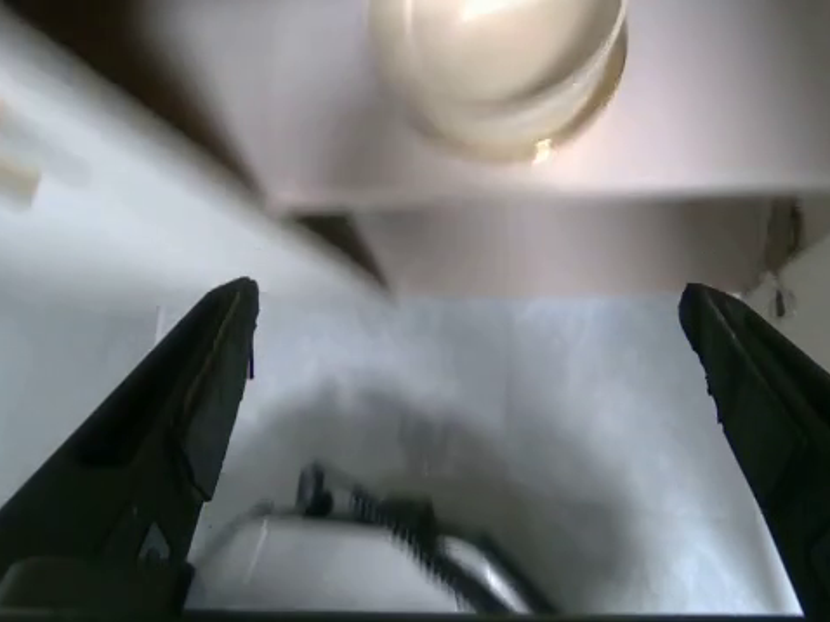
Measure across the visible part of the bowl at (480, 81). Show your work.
Real span ~ 13.5 cm
Edge pixels: (386, 81), (619, 81)
Span in pixels = 619 - 386 = 233 px
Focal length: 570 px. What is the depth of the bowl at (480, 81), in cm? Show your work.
Distance from the camera = focal length * real span / span in pixels = 570 * 13.5 / 233 = 33.0 cm
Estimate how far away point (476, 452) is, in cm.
74.0
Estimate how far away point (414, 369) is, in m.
0.776
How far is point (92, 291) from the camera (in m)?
0.622
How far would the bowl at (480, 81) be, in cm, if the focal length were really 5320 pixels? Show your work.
Distance from the camera = focal length * real span / span in pixels = 5320 * 13.5 / 233 = 308.2 cm
